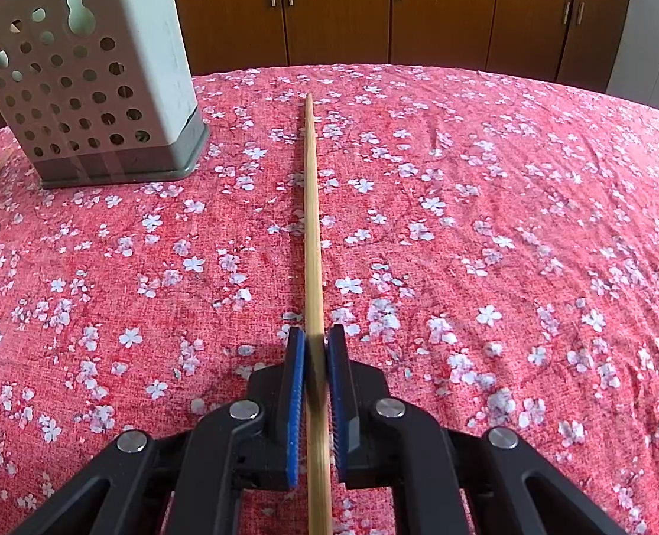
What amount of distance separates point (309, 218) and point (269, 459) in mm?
115

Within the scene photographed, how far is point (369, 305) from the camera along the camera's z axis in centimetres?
14.3

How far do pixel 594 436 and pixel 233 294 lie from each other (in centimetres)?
15.8

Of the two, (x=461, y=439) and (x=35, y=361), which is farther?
(x=35, y=361)

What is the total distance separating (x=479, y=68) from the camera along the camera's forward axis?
1.236 meters

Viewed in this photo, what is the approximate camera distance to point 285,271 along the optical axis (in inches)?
6.05

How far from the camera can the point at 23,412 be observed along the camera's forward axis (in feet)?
0.353

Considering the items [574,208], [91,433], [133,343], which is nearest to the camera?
[91,433]

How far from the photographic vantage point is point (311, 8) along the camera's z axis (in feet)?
3.347

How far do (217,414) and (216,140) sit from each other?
189 millimetres

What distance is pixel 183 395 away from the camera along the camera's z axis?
0.394 ft

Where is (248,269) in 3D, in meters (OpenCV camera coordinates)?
(-0.035, 0.001, 0.155)

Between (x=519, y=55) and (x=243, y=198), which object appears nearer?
(x=243, y=198)

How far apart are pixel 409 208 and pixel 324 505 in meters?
0.137

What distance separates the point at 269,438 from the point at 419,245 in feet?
0.370

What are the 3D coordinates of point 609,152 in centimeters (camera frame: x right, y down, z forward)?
(22.6, -8.8, 21.8)

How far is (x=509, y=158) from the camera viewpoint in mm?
204

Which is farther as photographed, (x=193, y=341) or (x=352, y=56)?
(x=352, y=56)

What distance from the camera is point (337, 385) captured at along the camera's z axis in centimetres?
9.1

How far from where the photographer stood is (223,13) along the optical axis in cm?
99.2

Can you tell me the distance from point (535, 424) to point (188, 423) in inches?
4.90

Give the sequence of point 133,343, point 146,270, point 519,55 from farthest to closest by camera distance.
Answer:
point 519,55, point 146,270, point 133,343

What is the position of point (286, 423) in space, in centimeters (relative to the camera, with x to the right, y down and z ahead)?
(-0.9, 3.6, 7.8)
